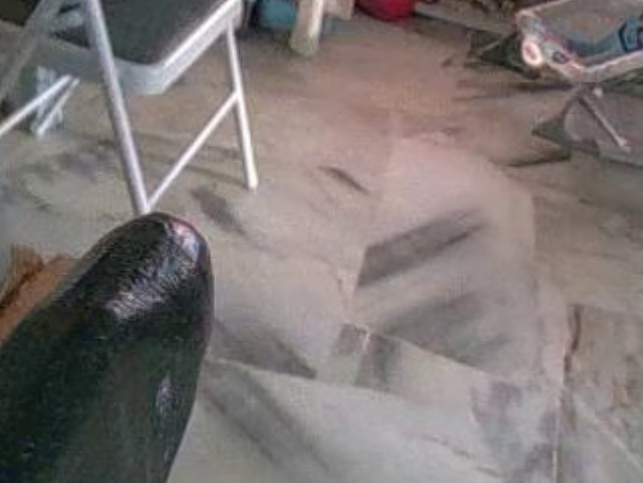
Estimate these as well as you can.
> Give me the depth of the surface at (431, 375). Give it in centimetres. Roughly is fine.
121 centimetres
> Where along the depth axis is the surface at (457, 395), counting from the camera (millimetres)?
1189 millimetres
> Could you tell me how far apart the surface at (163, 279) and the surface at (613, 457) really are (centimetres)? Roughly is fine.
117 centimetres
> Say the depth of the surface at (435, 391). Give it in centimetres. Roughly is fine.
119 centimetres
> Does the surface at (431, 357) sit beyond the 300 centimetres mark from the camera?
nope
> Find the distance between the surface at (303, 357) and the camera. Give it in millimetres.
1205 millimetres
